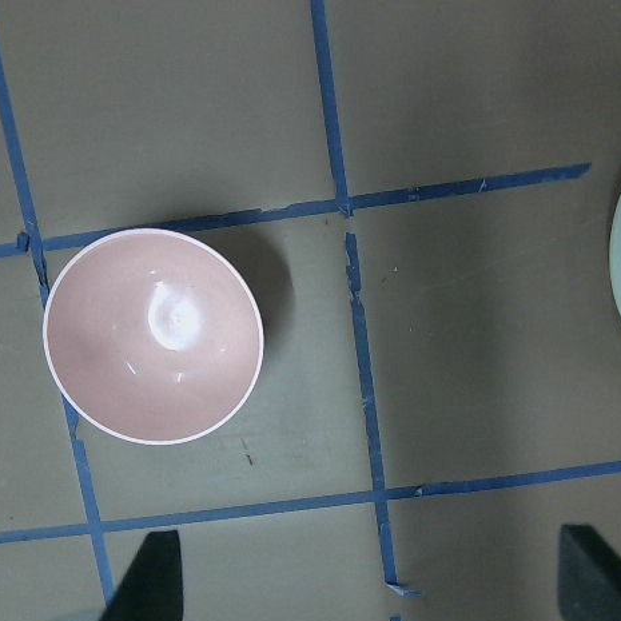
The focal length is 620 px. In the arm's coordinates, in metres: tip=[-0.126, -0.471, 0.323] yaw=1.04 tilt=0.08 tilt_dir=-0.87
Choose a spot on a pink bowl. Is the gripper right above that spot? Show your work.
Pink bowl: at (155, 327)
Going straight down, the gripper lands at: (344, 321)
Offset right in the picture ~ -0.145 m
Offset up in the picture ~ -0.002 m
Picture right, in the arm's axes = (cos(yaw), sin(yaw)) = (cos(1.04), sin(1.04)) = (0.506, 0.862)
Picture up, in the arm's axes = (-sin(yaw), cos(yaw)) = (-0.862, 0.506)
Move = offset right * picture right + offset up * picture up = -0.145 * (0.506, 0.862) + (-0.002) * (-0.862, 0.506) = (-0.072, -0.126) m
Goal = tip + move = (-0.126, -0.471) + (-0.072, -0.126) = (-0.198, -0.597) m
Distance to move = sqrt((-0.072)**2 + (-0.126)**2) = 0.145 m
Lined up (within 0.02 m)? 0.145 >= 0.02, so no
